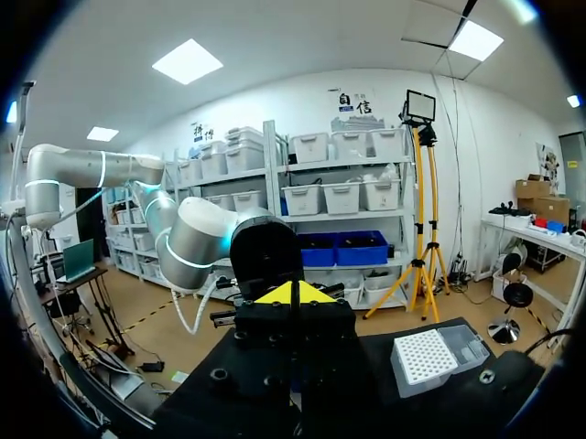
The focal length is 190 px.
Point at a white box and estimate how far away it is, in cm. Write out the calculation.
Position in the image: (342, 196)
Edges: (326, 200), (358, 196)
Size in the image = sqrt((358 - 326)**2 + (200 - 196)**2) = 32 px
Actual size ~ 24.7 cm
Distance = focal length * actual size / size in the image = 190 * 24.7 / 32 = 146.7 cm
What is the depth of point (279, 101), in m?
2.025
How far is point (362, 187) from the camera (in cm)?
142.2
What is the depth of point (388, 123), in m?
1.780
